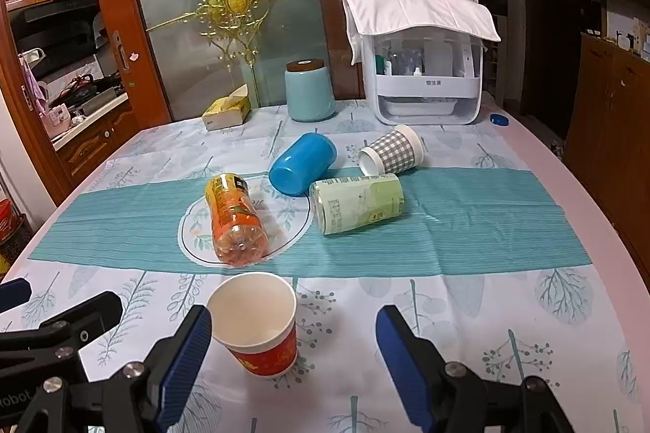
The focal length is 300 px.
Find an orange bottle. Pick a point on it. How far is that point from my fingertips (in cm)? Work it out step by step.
Where the fingertips would meet: at (296, 313), depth ≈ 12.9 cm
Orange bottle: at (234, 219), depth ≈ 32.5 cm
Ahead = object depth - fingertip depth = 32.5 - 12.9 = 19.6 cm
Right of the fingertips ≈ -6.6 cm
Down from the fingertips ≈ -4.9 cm
Straight-line distance = √(ahead² + right² + down²) = √(19.6² + (-6.6)² + (-4.9)²) = 21.3 cm
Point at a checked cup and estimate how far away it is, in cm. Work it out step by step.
Position in the image: (391, 158)
Edges: (379, 137), (402, 172)
Apparent size = √((402 - 379)² + (172 - 137)²) = 42 px
True size ≈ 6.1 cm
Depth = focal length · true size / apparent size = 300 · 6.1 / 42 = 43.6 cm
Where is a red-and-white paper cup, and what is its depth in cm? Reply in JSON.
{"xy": [261, 324], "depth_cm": 20.6}
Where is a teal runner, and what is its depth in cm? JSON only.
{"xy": [489, 227], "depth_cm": 33.6}
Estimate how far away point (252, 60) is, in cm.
74.8
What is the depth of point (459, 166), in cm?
44.8
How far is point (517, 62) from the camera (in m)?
2.054
